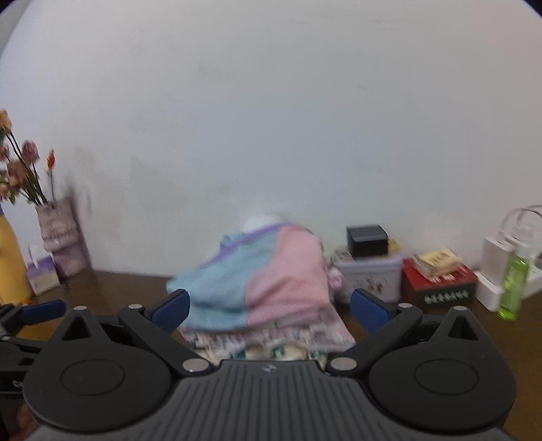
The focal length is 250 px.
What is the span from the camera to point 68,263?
0.579 meters

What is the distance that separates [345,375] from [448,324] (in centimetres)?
4.6

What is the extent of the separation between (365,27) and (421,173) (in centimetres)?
25.0

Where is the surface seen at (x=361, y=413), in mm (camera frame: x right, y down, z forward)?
(17, 34, 36)

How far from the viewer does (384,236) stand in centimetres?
32.6

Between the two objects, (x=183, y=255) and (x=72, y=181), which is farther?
(x=72, y=181)

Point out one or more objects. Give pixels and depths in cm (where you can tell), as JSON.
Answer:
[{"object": "brown wooden table", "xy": [112, 282], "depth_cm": 52.6}, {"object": "flowered tin", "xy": [369, 276], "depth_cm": 32.3}, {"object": "green bottle", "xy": [513, 287]}, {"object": "plain white wall", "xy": [271, 119], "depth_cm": 37.7}, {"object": "red box", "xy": [440, 287], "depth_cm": 27.0}]

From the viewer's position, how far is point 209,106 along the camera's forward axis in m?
0.400

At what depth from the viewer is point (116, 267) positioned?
609 millimetres

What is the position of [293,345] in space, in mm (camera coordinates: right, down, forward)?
(20, 103, 210)

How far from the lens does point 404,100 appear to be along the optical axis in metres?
0.304

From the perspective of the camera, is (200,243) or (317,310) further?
(200,243)

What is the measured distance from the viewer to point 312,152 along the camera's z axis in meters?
0.374

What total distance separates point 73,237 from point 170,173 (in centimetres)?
44.2

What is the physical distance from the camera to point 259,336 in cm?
21.1

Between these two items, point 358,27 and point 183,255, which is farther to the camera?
point 183,255

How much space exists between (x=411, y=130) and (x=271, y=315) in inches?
12.77

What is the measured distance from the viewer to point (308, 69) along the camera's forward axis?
33.4cm
